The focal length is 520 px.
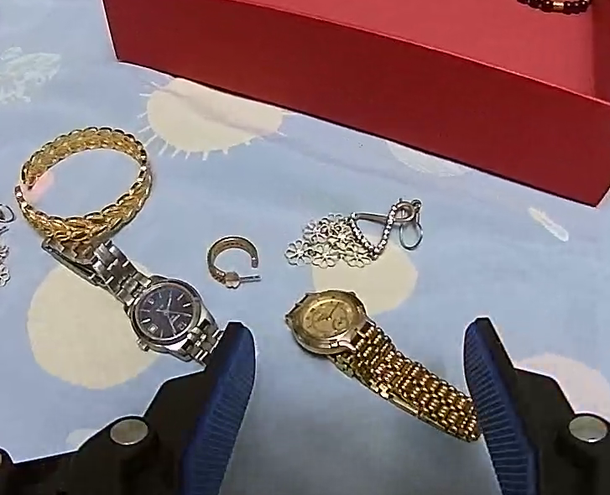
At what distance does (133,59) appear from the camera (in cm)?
23.5

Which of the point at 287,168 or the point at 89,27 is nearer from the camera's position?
the point at 287,168

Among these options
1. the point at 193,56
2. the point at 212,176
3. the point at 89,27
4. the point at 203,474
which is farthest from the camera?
the point at 89,27

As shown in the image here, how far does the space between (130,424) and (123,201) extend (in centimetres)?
11.8

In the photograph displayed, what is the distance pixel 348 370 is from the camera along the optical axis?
0.151 m

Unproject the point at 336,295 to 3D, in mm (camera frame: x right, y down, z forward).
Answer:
(10, 15, 161)

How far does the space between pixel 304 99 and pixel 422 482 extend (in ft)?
0.501

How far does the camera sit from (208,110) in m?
0.218

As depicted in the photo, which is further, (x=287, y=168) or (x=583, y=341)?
(x=287, y=168)

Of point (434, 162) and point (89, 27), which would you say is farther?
point (89, 27)

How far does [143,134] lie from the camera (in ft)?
0.686

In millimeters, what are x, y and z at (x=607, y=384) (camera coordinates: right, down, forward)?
(98, 48, 145)

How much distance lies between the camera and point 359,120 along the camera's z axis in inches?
8.09

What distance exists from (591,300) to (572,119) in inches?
2.58

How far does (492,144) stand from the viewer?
7.33 inches

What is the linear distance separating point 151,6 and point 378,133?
0.115 meters

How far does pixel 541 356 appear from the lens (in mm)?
153

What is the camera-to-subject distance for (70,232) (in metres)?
0.171

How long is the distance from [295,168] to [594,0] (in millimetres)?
255

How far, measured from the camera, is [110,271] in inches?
6.49

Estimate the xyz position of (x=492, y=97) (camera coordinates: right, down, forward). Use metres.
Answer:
(0.066, -0.053, 0.170)

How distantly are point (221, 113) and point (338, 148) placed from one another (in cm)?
5.4

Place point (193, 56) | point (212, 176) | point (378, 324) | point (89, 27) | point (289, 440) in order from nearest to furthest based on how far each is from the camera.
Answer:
point (289, 440)
point (378, 324)
point (212, 176)
point (193, 56)
point (89, 27)
